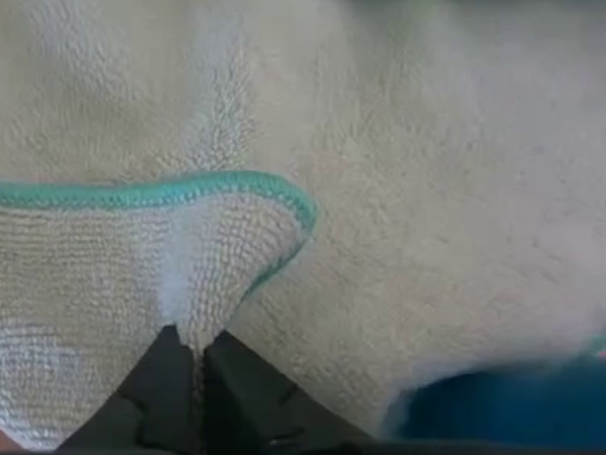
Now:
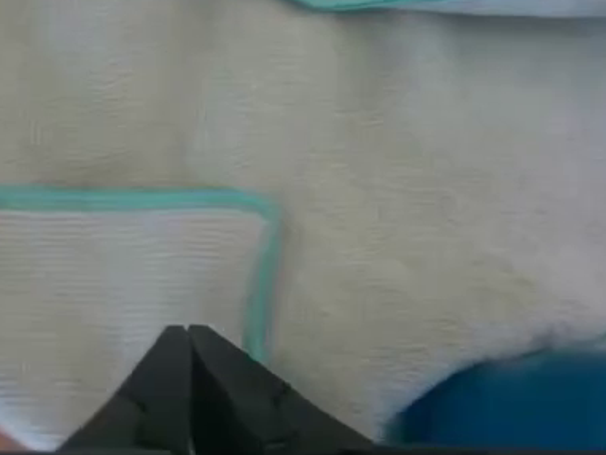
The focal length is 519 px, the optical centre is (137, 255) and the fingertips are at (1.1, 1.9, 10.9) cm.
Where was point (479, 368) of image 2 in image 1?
[495, 370]
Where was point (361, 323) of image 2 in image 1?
[371, 322]
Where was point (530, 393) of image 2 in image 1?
[555, 399]
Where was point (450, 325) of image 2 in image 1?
[464, 320]
